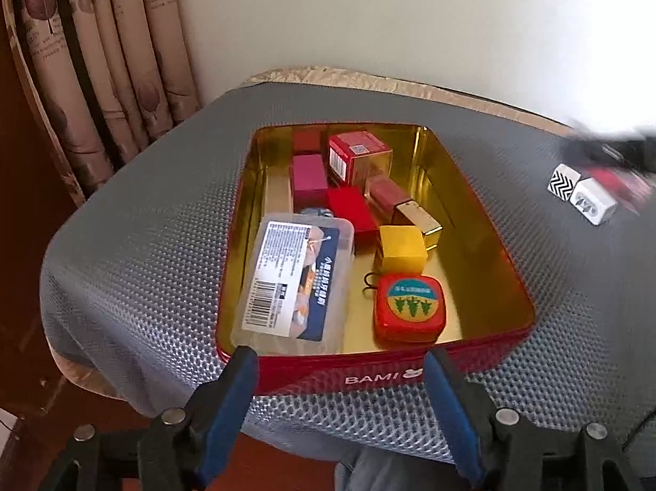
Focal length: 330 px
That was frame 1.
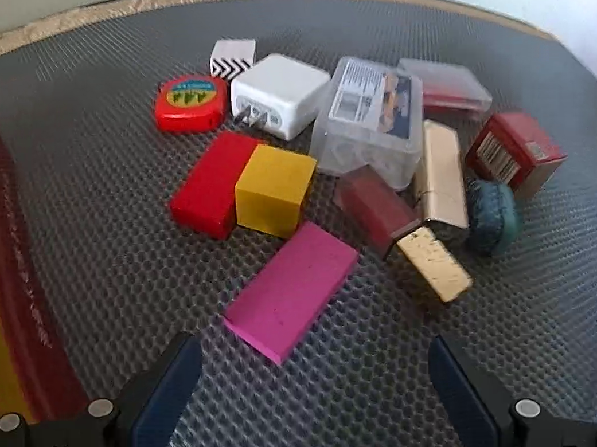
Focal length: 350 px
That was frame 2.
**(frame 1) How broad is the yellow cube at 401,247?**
31 millimetres

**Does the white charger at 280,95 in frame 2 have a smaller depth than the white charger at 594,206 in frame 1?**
Yes

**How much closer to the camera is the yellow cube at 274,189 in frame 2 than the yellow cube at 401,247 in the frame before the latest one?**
45 millimetres

